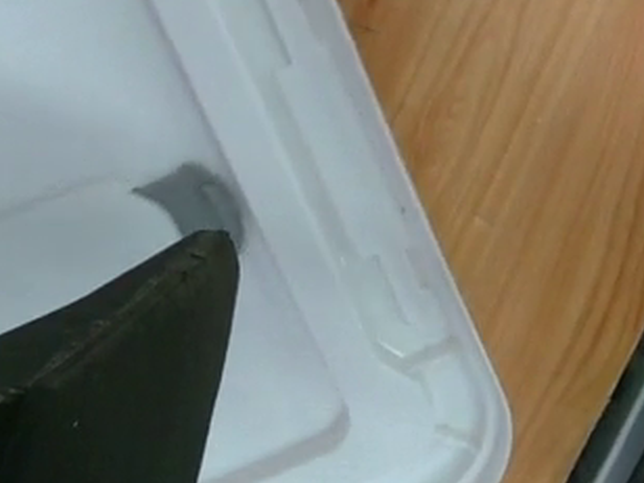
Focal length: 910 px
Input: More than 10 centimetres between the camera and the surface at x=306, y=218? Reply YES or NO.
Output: YES.
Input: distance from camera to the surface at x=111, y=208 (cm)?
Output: Estimated at 24.6 centimetres.
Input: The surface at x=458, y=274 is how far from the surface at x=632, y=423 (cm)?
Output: roughly 7.4 centimetres
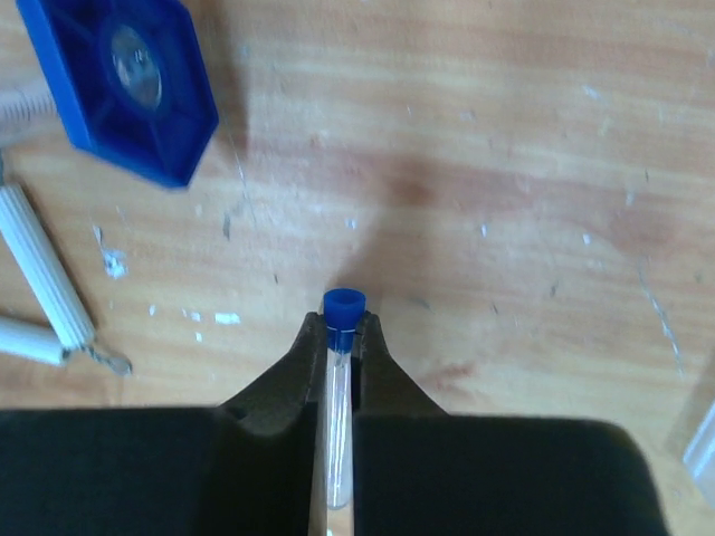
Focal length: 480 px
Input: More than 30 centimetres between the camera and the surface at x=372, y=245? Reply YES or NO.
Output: NO.
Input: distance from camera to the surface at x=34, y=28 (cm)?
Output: Estimated at 8.8 centimetres.
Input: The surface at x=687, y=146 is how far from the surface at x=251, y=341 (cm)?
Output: roughly 14.2 centimetres
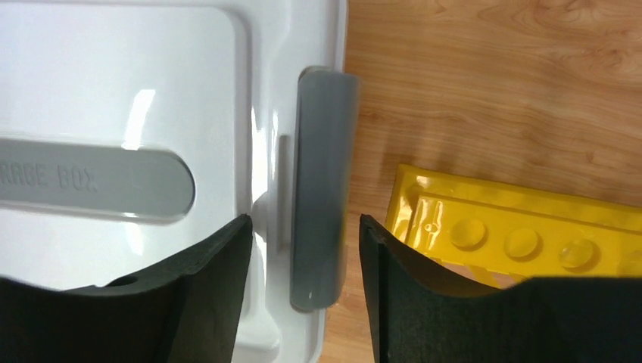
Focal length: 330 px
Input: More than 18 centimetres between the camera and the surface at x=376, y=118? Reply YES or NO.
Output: YES.
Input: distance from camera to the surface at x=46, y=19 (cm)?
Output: Estimated at 13.7 centimetres.
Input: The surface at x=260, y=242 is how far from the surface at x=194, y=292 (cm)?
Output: roughly 6.7 centimetres
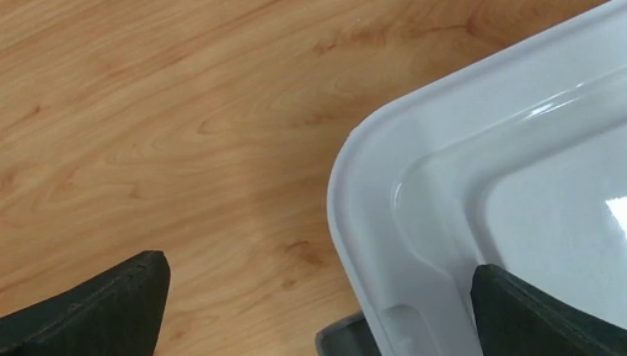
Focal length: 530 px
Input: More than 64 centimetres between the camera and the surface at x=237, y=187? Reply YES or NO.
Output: NO.
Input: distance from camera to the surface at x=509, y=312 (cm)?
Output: Estimated at 11.8 centimetres.
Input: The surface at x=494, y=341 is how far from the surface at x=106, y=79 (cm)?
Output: roughly 28.9 centimetres
